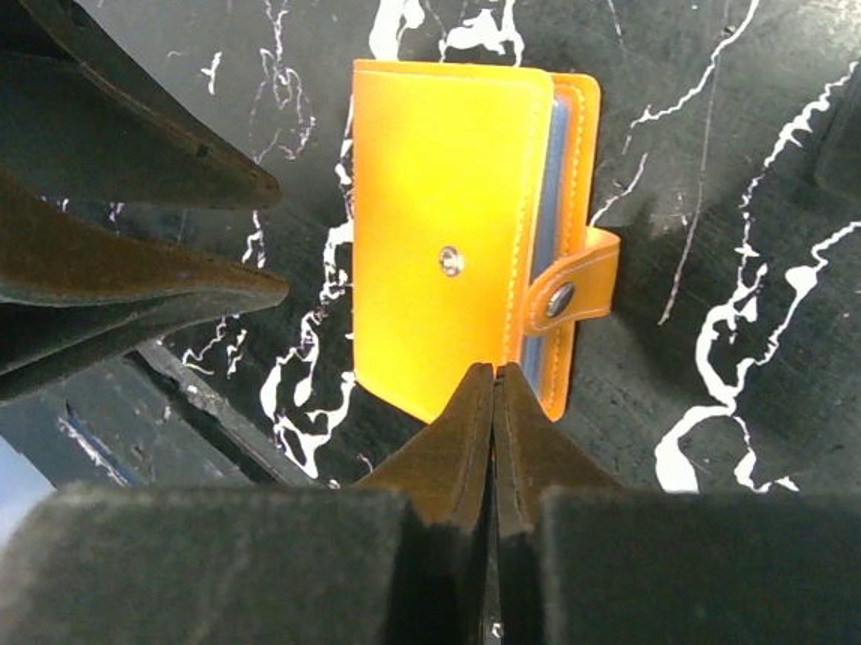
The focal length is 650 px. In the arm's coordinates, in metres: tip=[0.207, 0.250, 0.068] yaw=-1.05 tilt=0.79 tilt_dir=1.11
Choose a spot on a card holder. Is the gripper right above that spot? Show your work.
Card holder: pixel (480, 258)
Going straight down, the gripper lands at: (552, 335)
Error right in the image ~ -0.017 m
Error up in the image ~ 0.020 m
Image right, in the arm's axes = (cos(yaw), sin(yaw)) = (cos(-1.05), sin(-1.05)) = (0.498, -0.867)
Image up, in the arm's axes = (-sin(yaw), cos(yaw)) = (0.867, 0.498)
Move = error right * image right + error up * image up = -0.017 * (0.498, -0.867) + 0.020 * (0.867, 0.498) = (0.009, 0.025) m
Goal = tip + move = (0.207, 0.250) + (0.009, 0.025) = (0.216, 0.275) m
Distance to move = sqrt(0.009**2 + 0.025**2) = 0.027 m
Lined up (within 0.02 m)? 0.027 >= 0.02, so no
